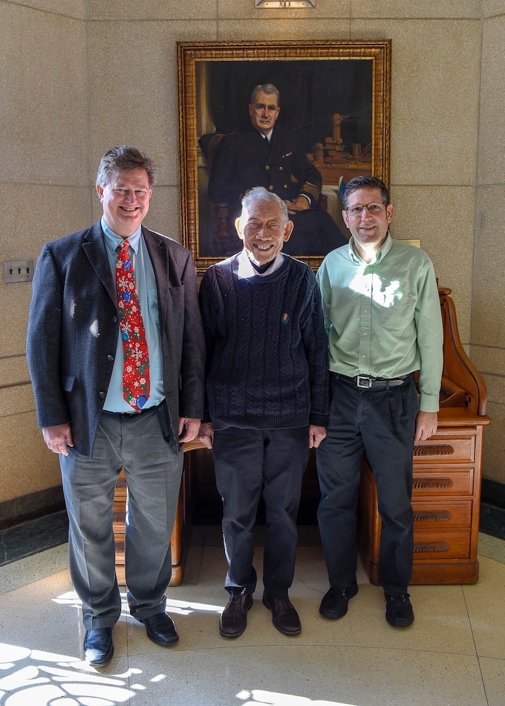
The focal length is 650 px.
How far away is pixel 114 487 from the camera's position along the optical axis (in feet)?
7.75

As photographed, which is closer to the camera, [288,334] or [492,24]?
[288,334]

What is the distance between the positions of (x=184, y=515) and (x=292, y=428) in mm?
1083

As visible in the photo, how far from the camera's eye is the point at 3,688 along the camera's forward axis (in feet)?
7.29

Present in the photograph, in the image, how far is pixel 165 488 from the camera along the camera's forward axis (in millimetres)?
2365

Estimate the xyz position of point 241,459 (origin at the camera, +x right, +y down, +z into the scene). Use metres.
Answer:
(-0.04, 0.39, 2.39)

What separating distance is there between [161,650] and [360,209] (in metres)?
1.81

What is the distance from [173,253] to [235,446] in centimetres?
73

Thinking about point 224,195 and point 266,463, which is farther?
point 224,195

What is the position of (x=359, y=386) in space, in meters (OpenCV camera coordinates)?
(0.41, 0.13, 2.48)

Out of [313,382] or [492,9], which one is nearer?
[313,382]

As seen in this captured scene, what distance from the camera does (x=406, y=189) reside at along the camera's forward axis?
355 cm

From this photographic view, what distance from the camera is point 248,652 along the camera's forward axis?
7.95ft

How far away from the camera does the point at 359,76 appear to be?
339 cm

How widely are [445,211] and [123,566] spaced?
248 centimetres

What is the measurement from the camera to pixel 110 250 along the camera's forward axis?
7.24 feet

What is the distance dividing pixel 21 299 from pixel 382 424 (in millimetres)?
2031

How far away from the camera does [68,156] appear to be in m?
3.48

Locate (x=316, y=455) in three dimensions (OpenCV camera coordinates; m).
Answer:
(0.26, 0.41, 2.63)

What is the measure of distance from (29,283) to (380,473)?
2076mm

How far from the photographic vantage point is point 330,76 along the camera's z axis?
3.39m
